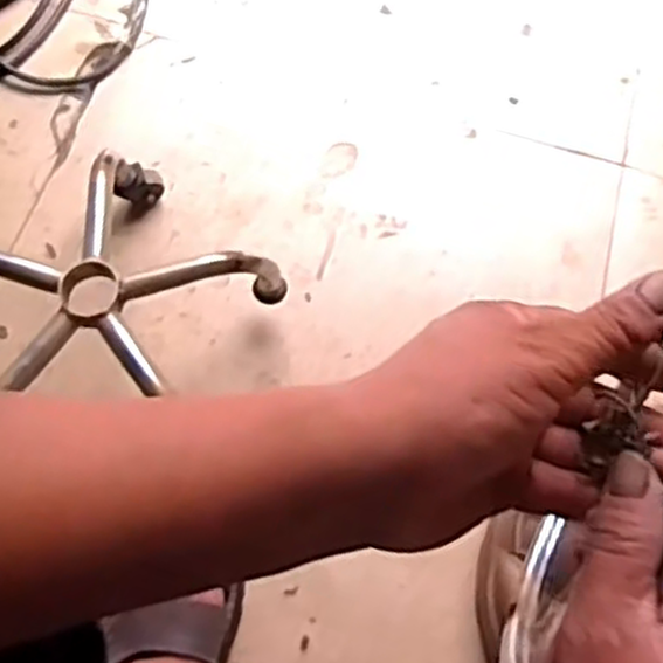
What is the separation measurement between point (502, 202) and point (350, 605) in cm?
44.6

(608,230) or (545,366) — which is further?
(608,230)

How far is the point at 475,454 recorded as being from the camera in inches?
12.76

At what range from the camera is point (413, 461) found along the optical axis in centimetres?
31.9

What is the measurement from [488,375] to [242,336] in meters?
0.600

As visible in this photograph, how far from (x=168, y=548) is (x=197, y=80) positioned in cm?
79.2

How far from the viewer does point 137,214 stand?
92.5 cm

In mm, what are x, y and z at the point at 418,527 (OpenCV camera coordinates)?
(30, 69, 338)

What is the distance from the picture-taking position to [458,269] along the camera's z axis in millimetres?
959

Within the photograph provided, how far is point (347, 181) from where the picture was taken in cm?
97.8

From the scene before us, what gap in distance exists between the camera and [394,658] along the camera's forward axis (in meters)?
0.821

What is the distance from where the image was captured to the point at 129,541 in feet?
0.982

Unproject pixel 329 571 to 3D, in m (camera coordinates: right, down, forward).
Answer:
(-0.003, 0.207, 0.836)

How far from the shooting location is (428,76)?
1.034m

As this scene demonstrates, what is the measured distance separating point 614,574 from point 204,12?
881mm

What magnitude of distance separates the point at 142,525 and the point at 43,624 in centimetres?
5.3

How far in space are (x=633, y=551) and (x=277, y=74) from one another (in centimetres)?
79.3

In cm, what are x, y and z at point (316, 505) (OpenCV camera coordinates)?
(-0.6, 5.8, 32.0)

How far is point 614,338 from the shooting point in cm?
34.2
